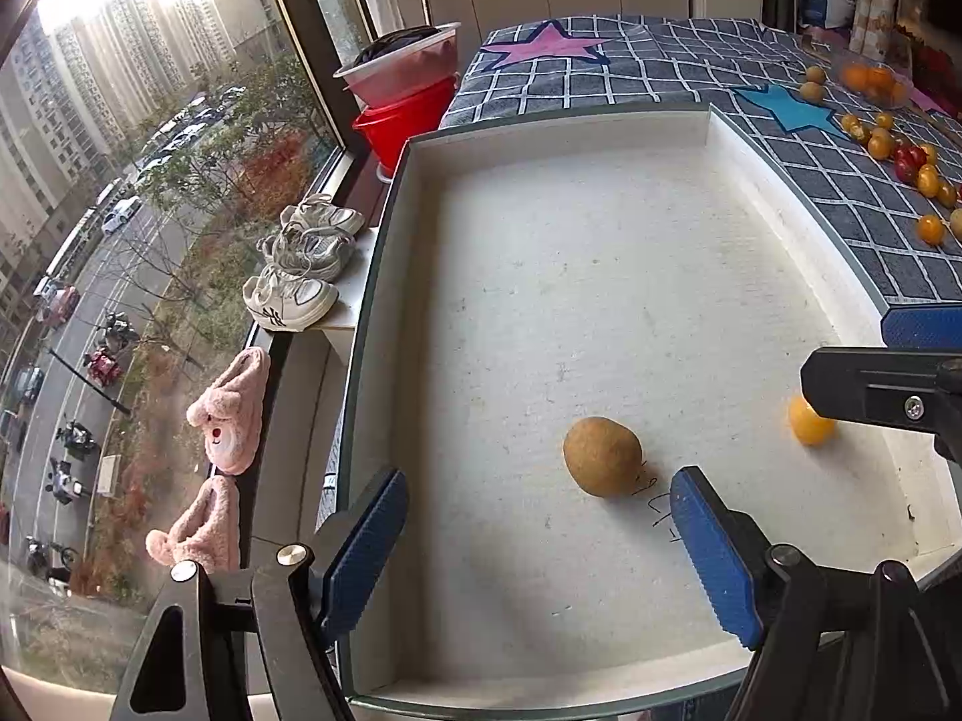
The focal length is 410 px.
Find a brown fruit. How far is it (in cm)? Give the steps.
Location: (602, 456)
Endpoints: (602, 417), (602, 496)
Apparent span = 496 - 417 = 79 px
Real span ≈ 2.4 cm
Distance from the camera = focal length · real span / apparent span = 410 · 2.4 / 79 = 12.5 cm
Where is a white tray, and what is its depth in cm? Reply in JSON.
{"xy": [562, 126], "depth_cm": 23.8}
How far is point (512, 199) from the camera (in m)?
0.228
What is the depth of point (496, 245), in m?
0.207
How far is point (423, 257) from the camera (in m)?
0.206
